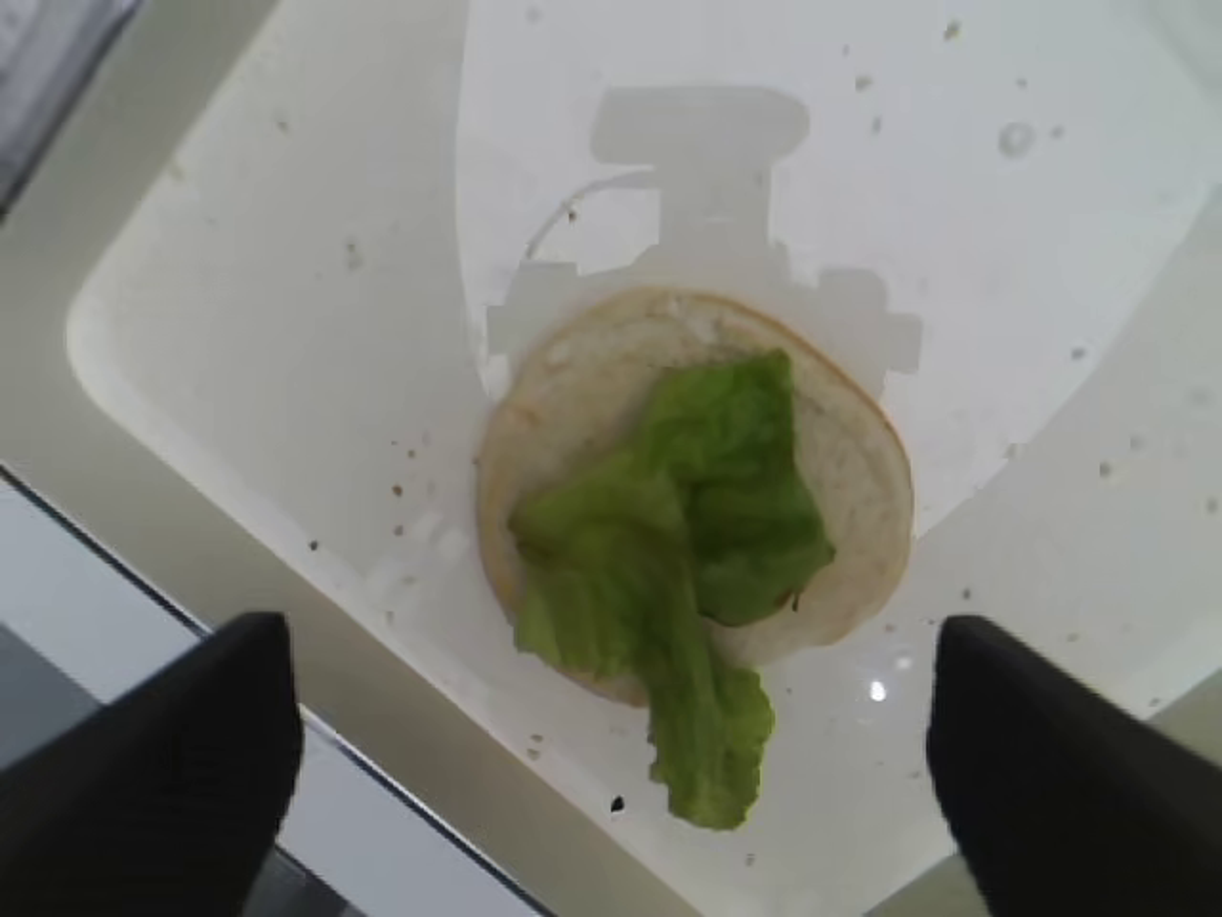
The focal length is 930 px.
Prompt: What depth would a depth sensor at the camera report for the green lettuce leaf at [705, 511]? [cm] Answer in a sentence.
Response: From the lens, the green lettuce leaf at [705, 511] is about 17.9 centimeters away.

